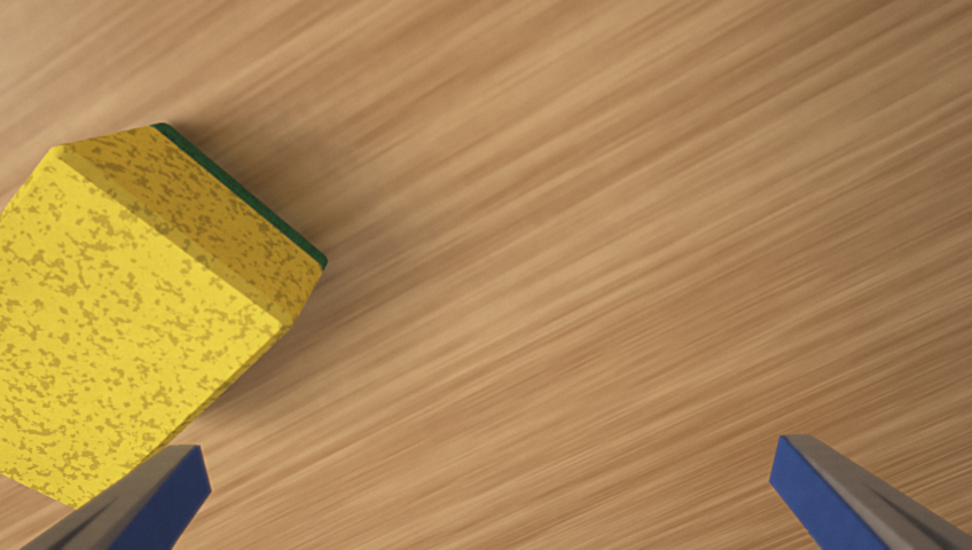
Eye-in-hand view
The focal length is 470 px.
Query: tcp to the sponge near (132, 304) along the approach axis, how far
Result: Around 0.036m to go.
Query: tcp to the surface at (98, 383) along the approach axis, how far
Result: Around 0.037m to go.
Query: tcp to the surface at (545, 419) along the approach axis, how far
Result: Around 0.090m to go.
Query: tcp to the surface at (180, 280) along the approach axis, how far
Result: Around 0.036m to go.
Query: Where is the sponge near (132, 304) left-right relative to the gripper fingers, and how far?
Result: About 0.078m to the left, I think.
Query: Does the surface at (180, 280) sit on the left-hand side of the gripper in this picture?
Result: Yes.
